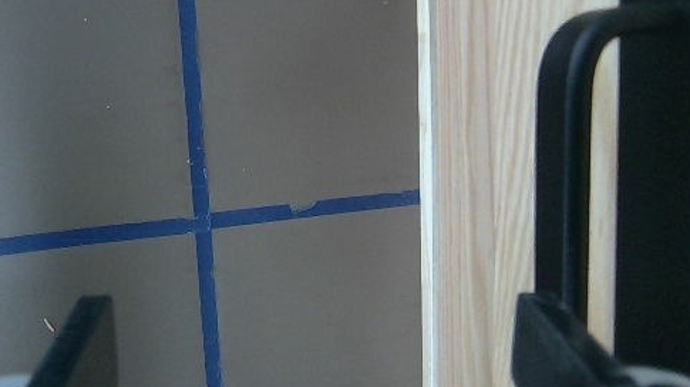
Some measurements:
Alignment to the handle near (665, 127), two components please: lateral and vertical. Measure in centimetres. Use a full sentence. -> The planar move that aligns the end effector with the handle near (665, 127) is 9.4 cm right and 4.1 cm up.
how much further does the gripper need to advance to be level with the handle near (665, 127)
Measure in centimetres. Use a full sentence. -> Looking down the gripper's axis, the fingertips are behind the handle near (665, 127) by 2.8 cm.
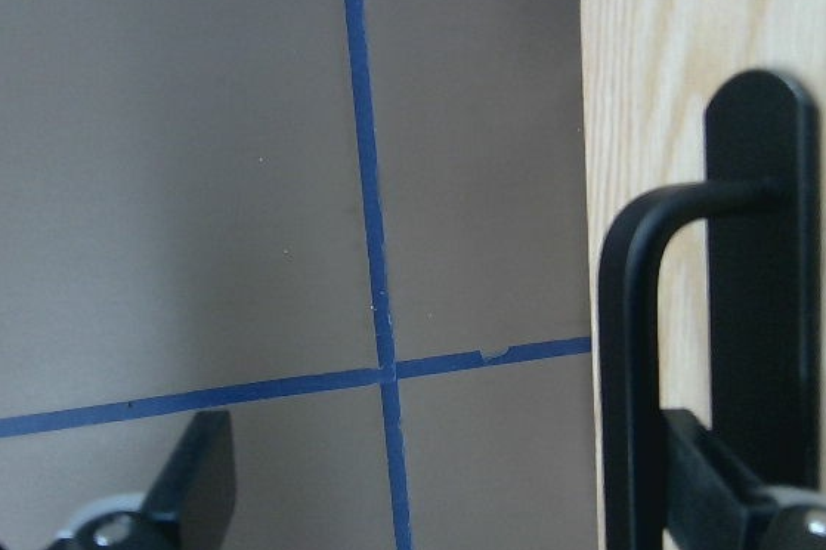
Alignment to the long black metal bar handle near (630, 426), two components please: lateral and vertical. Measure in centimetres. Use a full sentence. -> The planar move that aligns the end effector with the long black metal bar handle near (630, 426) is 3.6 cm right and 1.1 cm up.
